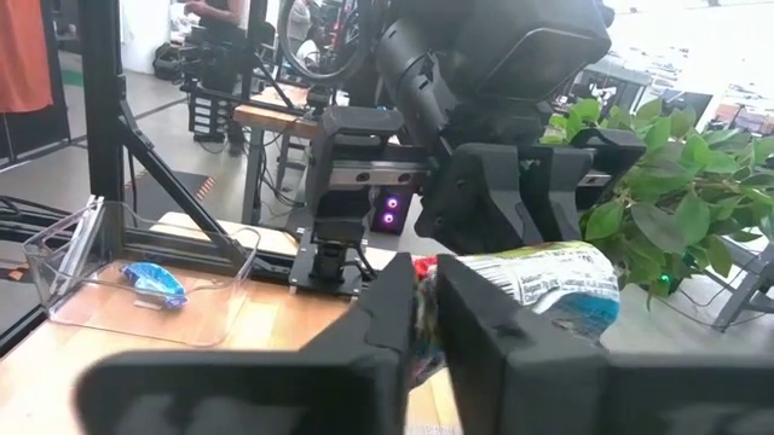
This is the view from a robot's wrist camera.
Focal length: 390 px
the bar seen at (550,284) distance from viewpoint = 4.7 inches
the bar seen at (550,284) left/right from fingers = Right by 1.6 inches
